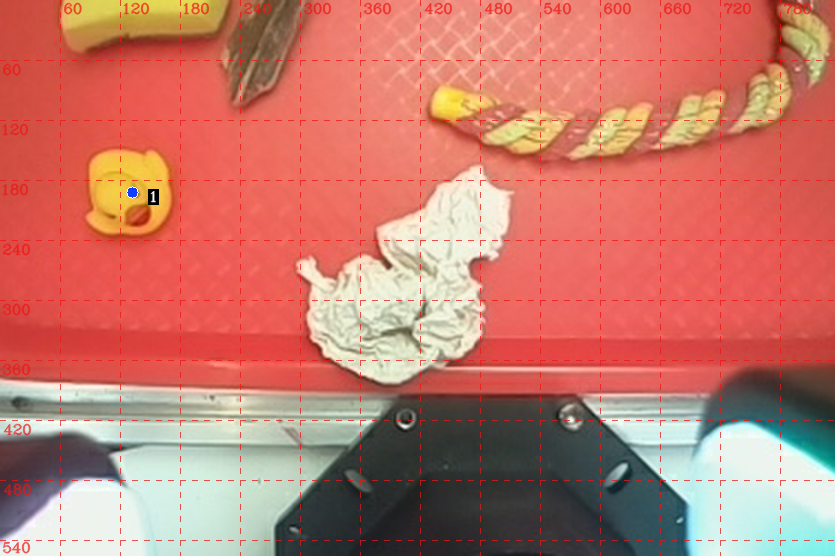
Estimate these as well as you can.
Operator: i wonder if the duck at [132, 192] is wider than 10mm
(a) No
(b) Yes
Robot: (b) Yes
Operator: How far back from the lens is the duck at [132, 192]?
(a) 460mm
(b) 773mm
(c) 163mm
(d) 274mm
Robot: (d) 274mm
